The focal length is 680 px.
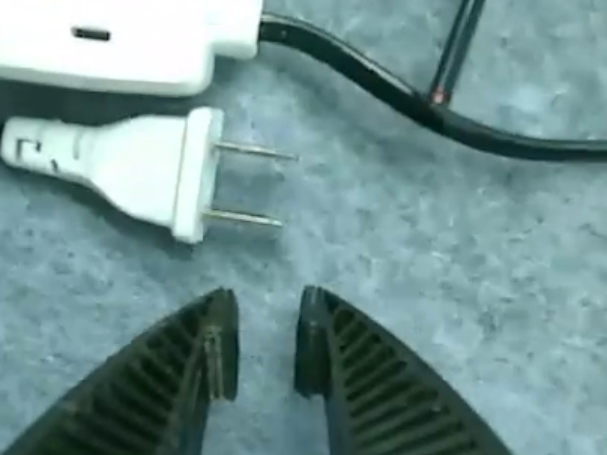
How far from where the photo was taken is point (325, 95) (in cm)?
12.3

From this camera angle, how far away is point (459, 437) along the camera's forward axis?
9.2 cm

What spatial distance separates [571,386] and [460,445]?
0.161ft

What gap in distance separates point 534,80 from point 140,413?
0.087 meters

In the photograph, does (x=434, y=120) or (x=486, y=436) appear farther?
(x=434, y=120)

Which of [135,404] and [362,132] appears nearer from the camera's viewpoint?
[135,404]

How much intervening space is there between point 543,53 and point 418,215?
0.037m

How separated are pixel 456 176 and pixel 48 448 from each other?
0.262 ft

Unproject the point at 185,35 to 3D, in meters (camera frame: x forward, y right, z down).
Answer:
(0.104, -0.018, -0.030)

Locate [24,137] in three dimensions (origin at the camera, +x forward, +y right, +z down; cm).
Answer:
(12.0, -5.0, -1.6)

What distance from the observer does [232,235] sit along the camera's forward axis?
0.126 metres

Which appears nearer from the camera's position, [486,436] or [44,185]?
[486,436]

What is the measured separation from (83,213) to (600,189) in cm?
9.5

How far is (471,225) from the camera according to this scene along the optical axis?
12.6 cm

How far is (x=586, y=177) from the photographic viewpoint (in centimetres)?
12.4

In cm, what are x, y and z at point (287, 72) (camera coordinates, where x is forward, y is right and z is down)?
(12.2, -0.3, -2.8)

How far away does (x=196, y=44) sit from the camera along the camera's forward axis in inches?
4.11

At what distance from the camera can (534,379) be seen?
0.425 feet

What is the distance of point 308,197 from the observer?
12.5 centimetres

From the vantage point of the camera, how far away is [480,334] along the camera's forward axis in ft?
0.422
